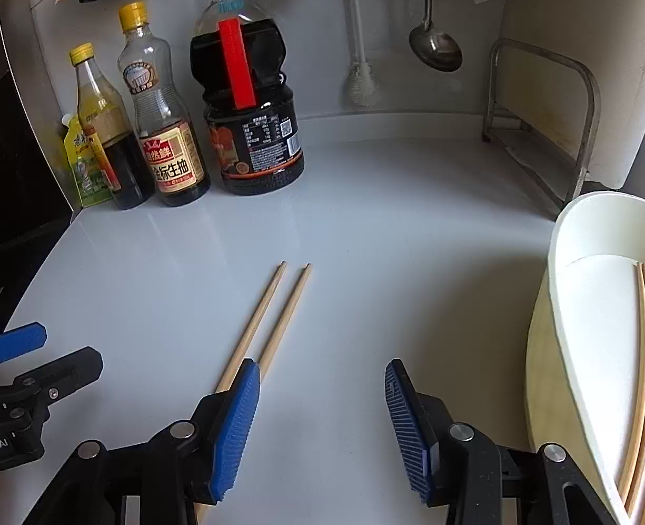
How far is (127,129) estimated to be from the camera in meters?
0.347

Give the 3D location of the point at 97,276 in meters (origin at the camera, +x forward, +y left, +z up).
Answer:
(0.296, 0.249, -0.010)

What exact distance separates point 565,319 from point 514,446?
88mm

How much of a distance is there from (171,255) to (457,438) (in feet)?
0.994

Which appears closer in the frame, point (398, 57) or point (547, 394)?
point (547, 394)

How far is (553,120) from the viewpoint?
260 mm

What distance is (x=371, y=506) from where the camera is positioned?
12.9 cm

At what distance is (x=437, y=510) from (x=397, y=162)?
0.366m

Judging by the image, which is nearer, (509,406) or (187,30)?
(509,406)

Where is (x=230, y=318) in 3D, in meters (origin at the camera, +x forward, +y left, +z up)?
(0.233, 0.069, -0.041)

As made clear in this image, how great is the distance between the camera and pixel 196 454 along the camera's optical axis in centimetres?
6.7

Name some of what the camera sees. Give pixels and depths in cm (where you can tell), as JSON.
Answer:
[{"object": "cream oval basin", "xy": [563, 304]}, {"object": "hanging ladle", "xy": [434, 41], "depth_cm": 30.2}]

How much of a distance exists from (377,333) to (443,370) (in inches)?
1.99

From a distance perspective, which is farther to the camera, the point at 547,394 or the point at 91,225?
the point at 91,225

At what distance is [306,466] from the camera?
5.87 inches

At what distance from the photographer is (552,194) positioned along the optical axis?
0.926 feet

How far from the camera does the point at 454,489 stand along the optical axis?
5.8cm

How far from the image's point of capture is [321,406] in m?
0.176
